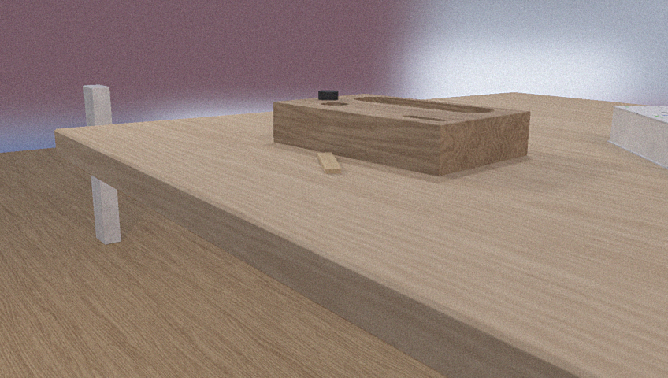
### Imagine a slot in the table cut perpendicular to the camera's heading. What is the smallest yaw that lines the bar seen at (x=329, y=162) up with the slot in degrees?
83 degrees

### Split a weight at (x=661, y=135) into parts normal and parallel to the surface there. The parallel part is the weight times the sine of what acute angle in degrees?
90 degrees

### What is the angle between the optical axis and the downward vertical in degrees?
76 degrees

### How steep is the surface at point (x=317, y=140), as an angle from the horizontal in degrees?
90 degrees

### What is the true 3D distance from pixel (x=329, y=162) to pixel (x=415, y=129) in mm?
72 mm

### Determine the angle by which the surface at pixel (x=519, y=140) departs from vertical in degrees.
0 degrees

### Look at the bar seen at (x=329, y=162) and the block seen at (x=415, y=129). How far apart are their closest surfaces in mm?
8 mm

